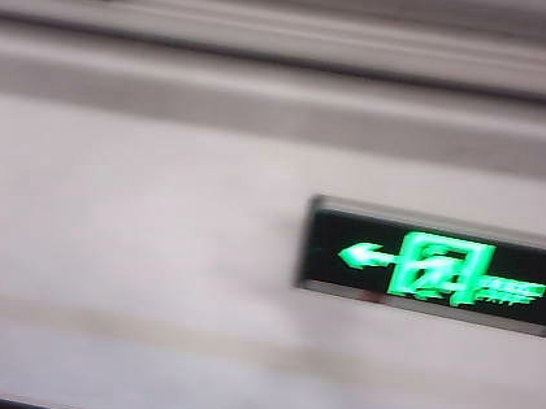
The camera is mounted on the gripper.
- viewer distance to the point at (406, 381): 1004 mm
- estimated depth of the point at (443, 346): 948 mm
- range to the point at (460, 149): 766 mm
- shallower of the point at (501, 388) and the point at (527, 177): the point at (527, 177)
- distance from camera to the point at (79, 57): 760 mm
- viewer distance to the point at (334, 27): 376 mm
